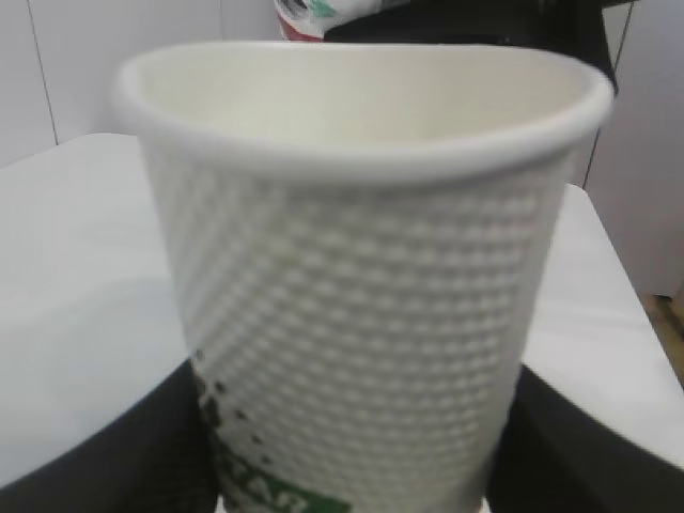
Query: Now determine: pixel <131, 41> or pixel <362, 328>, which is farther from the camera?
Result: Pixel <131, 41>.
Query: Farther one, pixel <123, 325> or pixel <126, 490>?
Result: Pixel <123, 325>.
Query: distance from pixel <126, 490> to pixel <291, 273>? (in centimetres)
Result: About 3.5 cm.
